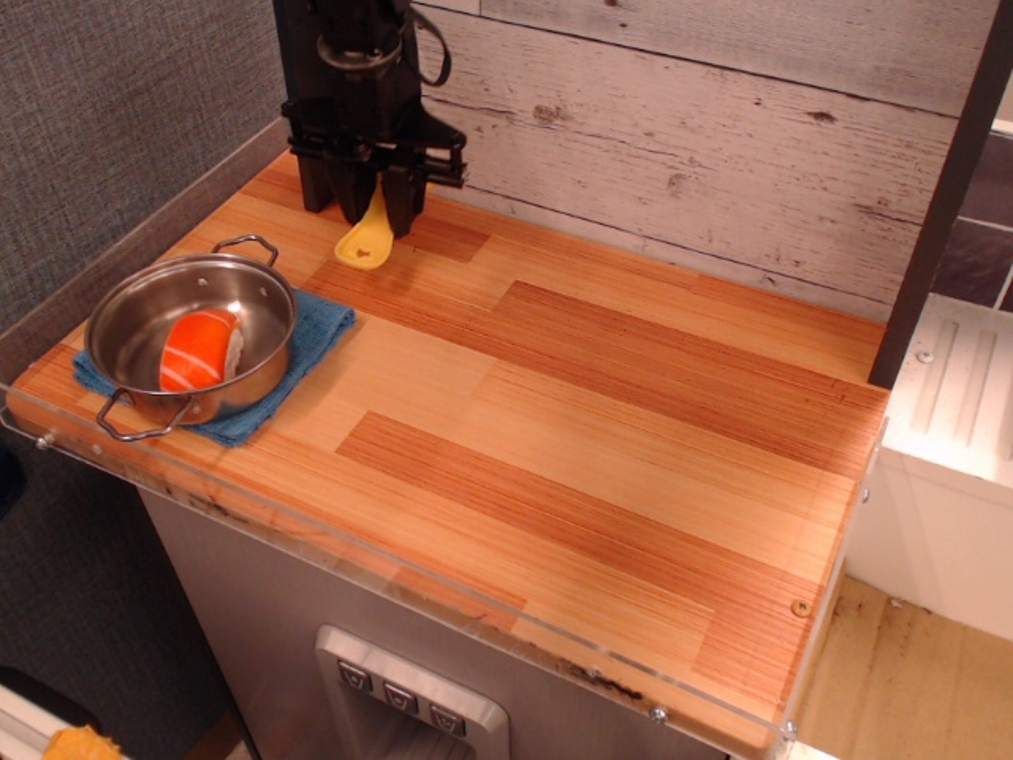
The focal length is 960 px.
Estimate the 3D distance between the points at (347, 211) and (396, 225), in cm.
3.0
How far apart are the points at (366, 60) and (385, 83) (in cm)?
1.6
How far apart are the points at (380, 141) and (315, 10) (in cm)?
7.1
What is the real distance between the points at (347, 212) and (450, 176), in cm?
7.0
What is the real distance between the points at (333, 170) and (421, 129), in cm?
5.6
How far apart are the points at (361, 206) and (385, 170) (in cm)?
4.5
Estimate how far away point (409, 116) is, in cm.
50.8
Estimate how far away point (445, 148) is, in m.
0.493
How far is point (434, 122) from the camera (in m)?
0.504
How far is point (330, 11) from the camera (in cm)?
44.7
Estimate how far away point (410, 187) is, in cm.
51.2
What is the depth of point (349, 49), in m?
0.460
